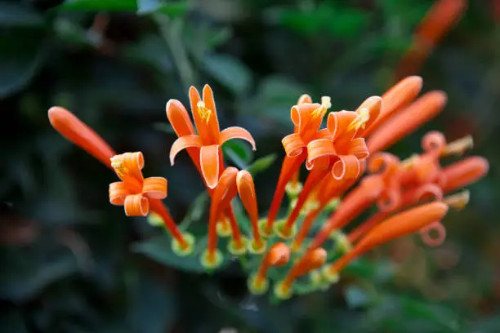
Q1. Compute the depth of the green leaf seen at <169, 256> in camera coordinates. Reply in plain English.
A1. Estimated at 356 millimeters.

Q2. What's the actual width across the curled back petal seen at <210, 164>? Reply in plain English.
A2. Somewhere near 6 millimeters.

Q3. From the camera, how far is the curled back petal seen at <210, 164>? Reply in plain English.
A3. About 293 millimeters.

